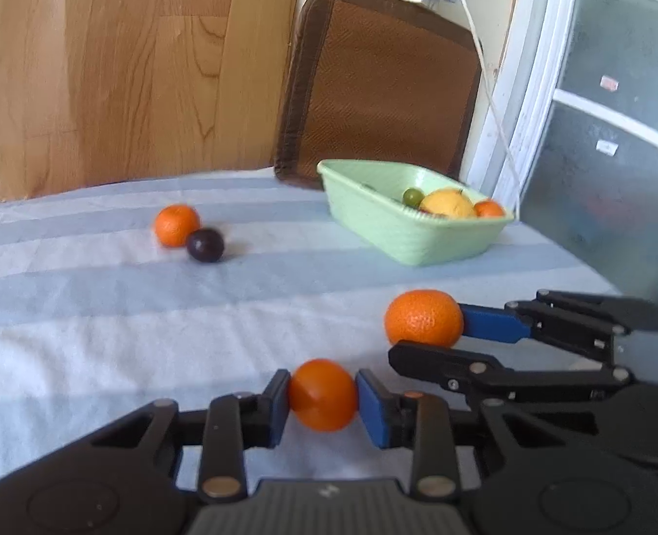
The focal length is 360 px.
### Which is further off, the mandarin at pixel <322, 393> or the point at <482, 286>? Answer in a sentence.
Between the mandarin at pixel <322, 393> and the point at <482, 286>, the more distant from the lens is the point at <482, 286>.

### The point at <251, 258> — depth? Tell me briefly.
The point at <251, 258> sits 281 mm from the camera.

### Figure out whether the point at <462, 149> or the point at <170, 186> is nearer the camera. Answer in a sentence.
In the comparison between the point at <170, 186> and the point at <462, 149>, the closer to the camera is the point at <170, 186>.

